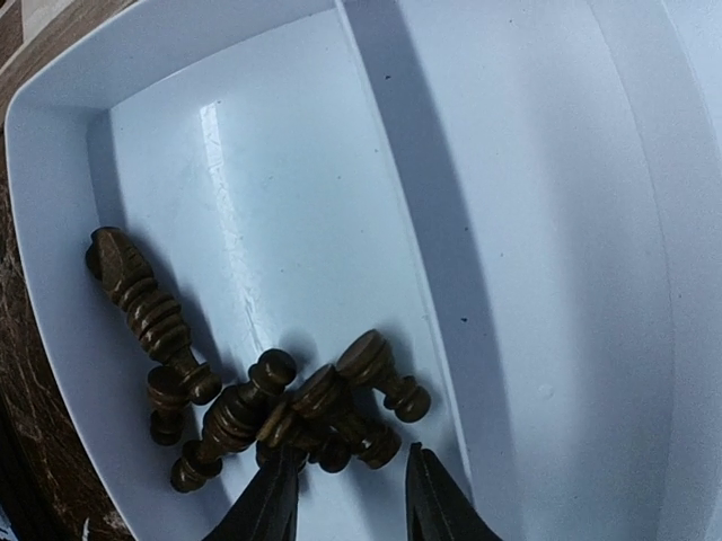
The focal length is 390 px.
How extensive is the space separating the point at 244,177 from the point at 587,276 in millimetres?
103

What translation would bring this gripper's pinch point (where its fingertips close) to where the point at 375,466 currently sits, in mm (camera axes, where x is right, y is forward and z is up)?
(7, 9, -4)

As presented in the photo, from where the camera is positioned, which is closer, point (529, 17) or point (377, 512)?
point (529, 17)

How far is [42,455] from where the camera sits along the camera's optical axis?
0.137 metres

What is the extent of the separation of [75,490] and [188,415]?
0.347 ft

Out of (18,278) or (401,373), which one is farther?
(18,278)

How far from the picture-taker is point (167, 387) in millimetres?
104

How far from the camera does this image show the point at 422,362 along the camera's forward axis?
4.16 inches

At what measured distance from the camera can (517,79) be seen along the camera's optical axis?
3.68 inches

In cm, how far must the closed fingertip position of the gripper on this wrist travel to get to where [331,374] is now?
2.6

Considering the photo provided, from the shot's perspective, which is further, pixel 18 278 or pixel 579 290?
pixel 18 278

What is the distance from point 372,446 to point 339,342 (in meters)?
0.032

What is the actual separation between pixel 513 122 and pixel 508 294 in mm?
48

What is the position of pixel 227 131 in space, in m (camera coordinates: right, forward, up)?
(-0.036, 0.105, 0.041)

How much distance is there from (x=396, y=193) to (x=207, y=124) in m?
0.061

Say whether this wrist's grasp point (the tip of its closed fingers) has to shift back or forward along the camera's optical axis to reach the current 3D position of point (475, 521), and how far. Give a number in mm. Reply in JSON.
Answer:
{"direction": "back", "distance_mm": 33}

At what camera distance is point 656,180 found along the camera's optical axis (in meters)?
0.091

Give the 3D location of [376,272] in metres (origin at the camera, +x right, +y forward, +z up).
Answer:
(0.007, 0.105, 0.000)

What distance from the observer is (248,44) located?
10.1 cm

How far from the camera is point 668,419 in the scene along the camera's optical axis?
0.320 ft

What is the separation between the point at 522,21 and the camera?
0.091 metres

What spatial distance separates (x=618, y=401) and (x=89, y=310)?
170 millimetres

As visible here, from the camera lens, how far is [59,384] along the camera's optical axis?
0.083 meters

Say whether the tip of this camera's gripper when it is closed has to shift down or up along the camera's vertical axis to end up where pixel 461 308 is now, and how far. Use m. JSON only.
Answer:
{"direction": "up", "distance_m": 0.042}

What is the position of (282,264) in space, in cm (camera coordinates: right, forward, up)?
(-1.9, 10.8, 0.2)
